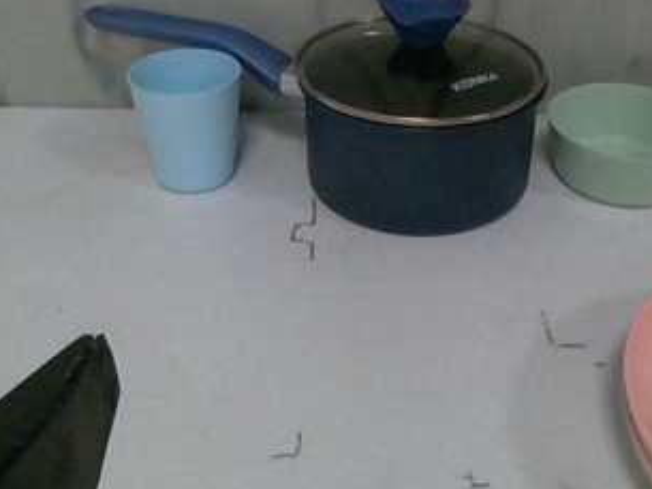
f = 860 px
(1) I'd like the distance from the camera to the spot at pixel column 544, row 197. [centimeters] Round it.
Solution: 61 centimeters or so.
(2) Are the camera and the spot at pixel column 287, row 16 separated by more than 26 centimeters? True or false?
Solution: true
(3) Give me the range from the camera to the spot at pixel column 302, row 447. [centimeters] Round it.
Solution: The spot at pixel column 302, row 447 sits about 42 centimeters away.
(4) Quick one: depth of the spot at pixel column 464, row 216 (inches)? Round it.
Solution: That's 22 inches.
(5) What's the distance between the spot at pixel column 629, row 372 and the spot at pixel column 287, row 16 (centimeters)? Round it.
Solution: The distance is about 36 centimeters.
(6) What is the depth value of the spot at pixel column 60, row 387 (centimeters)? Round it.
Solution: 9 centimeters, roughly.
